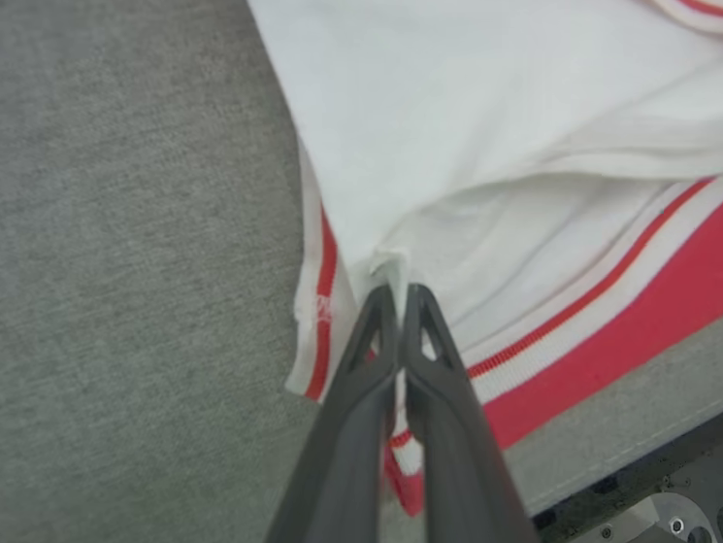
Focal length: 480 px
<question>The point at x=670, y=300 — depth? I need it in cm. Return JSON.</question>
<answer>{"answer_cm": 14.0}</answer>
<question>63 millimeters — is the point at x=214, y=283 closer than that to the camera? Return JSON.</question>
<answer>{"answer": false}</answer>
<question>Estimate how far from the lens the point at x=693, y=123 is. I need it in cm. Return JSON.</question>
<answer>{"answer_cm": 13.2}</answer>
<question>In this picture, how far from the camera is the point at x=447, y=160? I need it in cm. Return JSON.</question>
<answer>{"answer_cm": 12.0}</answer>
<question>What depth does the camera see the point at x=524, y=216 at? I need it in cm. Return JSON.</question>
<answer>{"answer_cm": 12.7}</answer>
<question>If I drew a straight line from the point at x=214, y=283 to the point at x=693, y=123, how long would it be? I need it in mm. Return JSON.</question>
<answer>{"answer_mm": 141}</answer>
